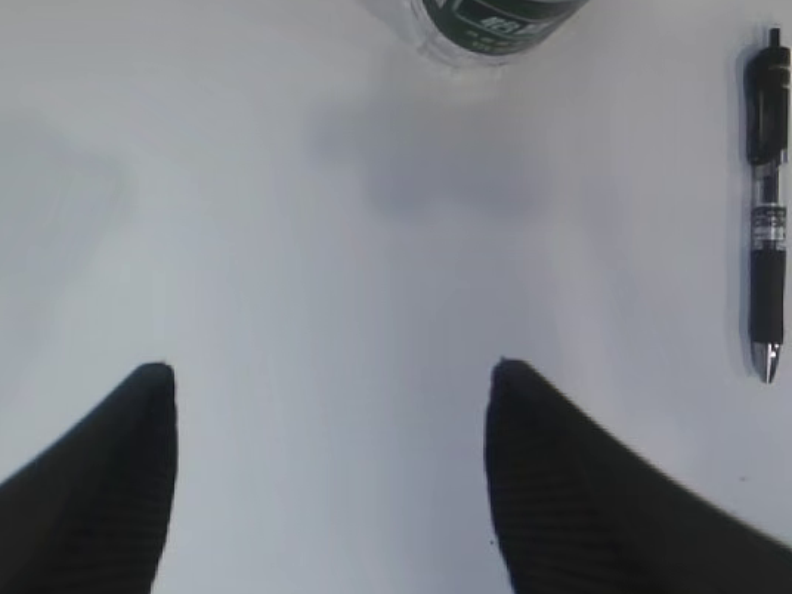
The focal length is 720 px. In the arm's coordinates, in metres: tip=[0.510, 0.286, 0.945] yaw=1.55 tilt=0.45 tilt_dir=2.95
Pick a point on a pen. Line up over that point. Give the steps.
Pen: at (766, 209)
Going straight down, the gripper lands at: (292, 335)
Offset right in the image ≈ 0.187 m
Offset up in the image ≈ 0.051 m
Image right, in the arm's axes = (cos(yaw), sin(yaw)) = (cos(1.55), sin(1.55)) = (0.021, 1.000)
Image up, in the arm's axes = (-sin(yaw), cos(yaw)) = (-1.000, 0.021)
Move = offset right × image right + offset up × image up = 0.187 × (0.021, 1.000) + 0.051 × (-1.000, 0.021) = (-0.047, 0.188) m
Goal = tip + move = (0.510, 0.286) + (-0.047, 0.188) = (0.463, 0.474) m
Length of the move = √((-0.047)² + 0.188²) = 0.194 m
Lined up before the move (within 0.02 m)? 0.194 ≥ 0.02, so no
